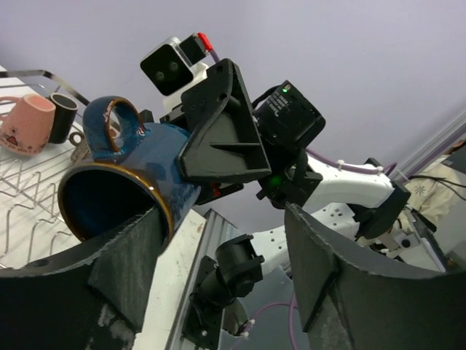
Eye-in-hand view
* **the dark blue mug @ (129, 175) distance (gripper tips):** 5.2cm
